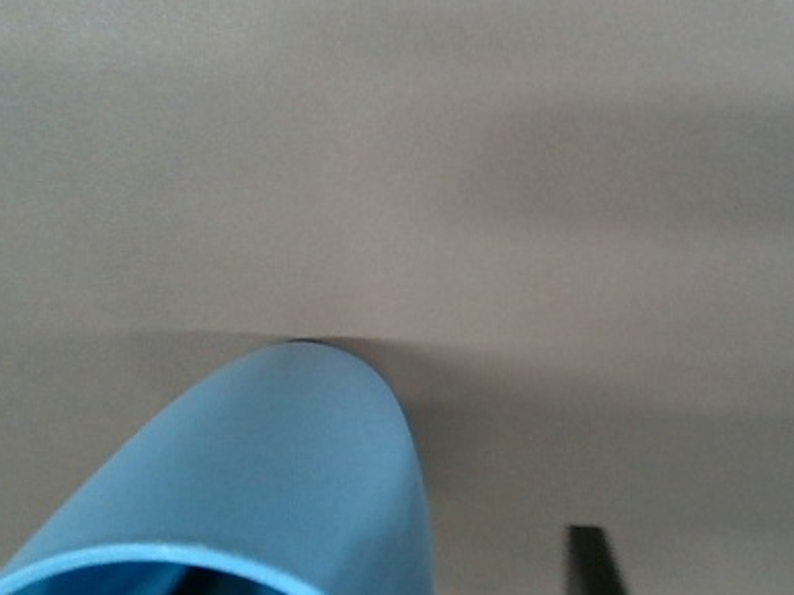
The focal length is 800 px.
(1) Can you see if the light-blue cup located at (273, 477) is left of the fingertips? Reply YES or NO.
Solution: YES
